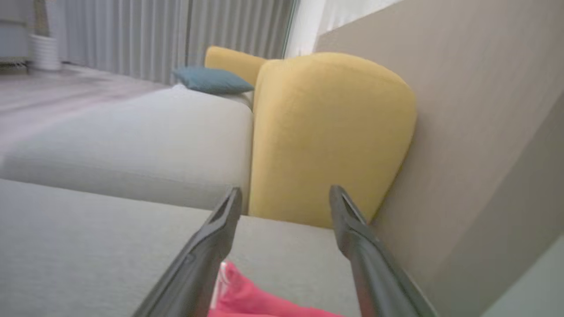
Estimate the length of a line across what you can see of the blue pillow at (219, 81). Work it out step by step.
Actual size ≈ 54.2 cm
Opposite edges: (176, 76), (252, 86)
Apparent size = √((252 - 176)² + (86 - 76)²) = 77 px
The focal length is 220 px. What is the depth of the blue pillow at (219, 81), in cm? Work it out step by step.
Distance = focal length · actual size / apparent size = 220 · 54.2 / 77 = 154.9 cm
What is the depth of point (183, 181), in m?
0.502
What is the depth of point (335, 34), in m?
1.169
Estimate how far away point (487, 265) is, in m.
0.310
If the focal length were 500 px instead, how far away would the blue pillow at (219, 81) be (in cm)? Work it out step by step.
Distance = focal length · actual size / apparent size = 500 · 54.2 / 77 = 351.9 cm
